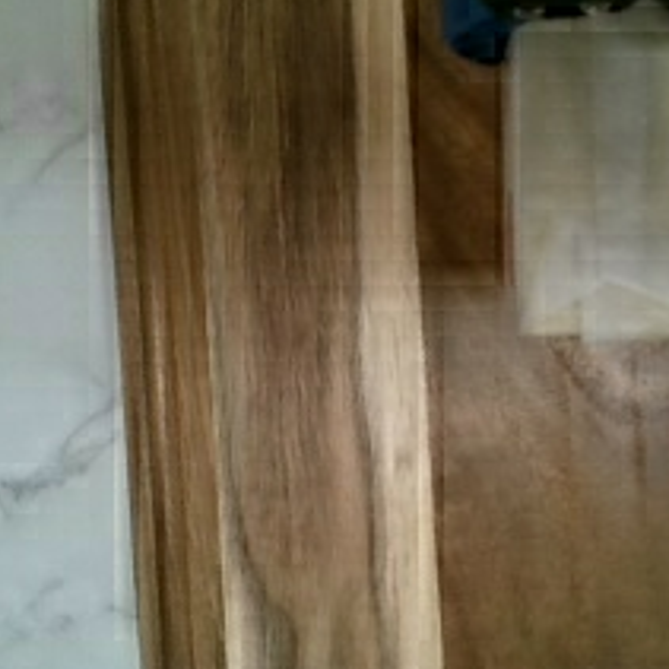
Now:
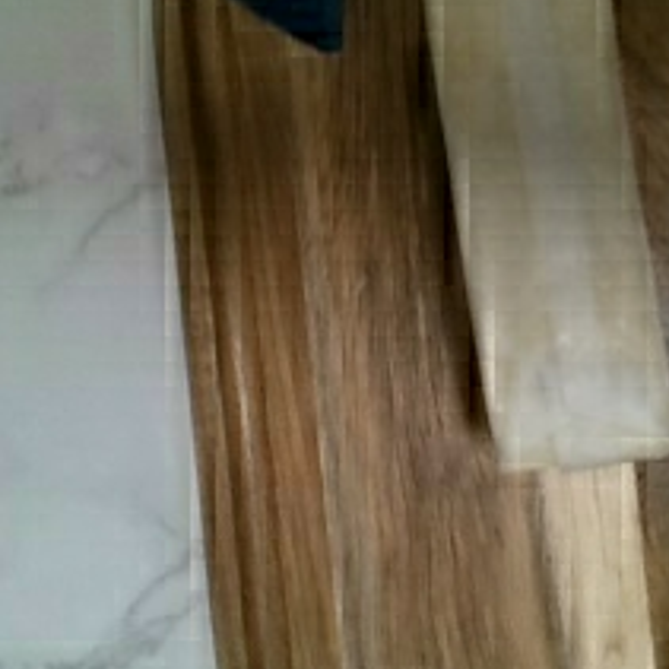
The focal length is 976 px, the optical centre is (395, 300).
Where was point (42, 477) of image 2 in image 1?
[4, 341]
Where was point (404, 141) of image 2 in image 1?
[273, 103]
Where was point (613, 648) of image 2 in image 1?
[403, 460]
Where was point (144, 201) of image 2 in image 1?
[88, 140]
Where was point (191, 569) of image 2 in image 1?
[115, 412]
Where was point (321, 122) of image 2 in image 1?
[216, 87]
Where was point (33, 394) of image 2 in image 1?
out of view
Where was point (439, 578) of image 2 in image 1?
[286, 412]
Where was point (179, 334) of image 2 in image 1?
[110, 238]
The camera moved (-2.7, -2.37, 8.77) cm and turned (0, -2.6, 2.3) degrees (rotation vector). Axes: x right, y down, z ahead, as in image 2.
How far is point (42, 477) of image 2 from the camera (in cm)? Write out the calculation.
Same point in image 1: (4, 341)
Lens distortion: small
Corrected for the turn = (4, 341) rotated by (0, 2.6, -2.3) degrees = (56, 355)
Disparity in y = 355 - 477 = -122 px
Pixels from centre = 355 - 300 = 55 px
Depth = (focal length × move down - pixels from centre × move ahead) / disparity = (976 × (-2.37) - 55 × 8.77) / (-122) = (-2313.12 - 482.35) / (-122) = -2795.47 / (-122) = 22.9 cm
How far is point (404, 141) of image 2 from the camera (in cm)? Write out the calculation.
Same point in image 1: (273, 103)
Lens distortion: small
Corrected for the turn = (273, 103) rotated by (0, 2.6, -2.3) degrees = (310, 108)
Disparity in x = 310 - 404 = -94 px
Pixels from centre = 310 - 395 = -85 px
Depth = (focal length × move right - pixels from centre × move ahead) / disparity = (976 × (-2.7) - (-85) × 8.77) / (-94) = (-2635.2 - (-745.45)) / (-94) = -1889.75 / (-94) = 20.1 cm
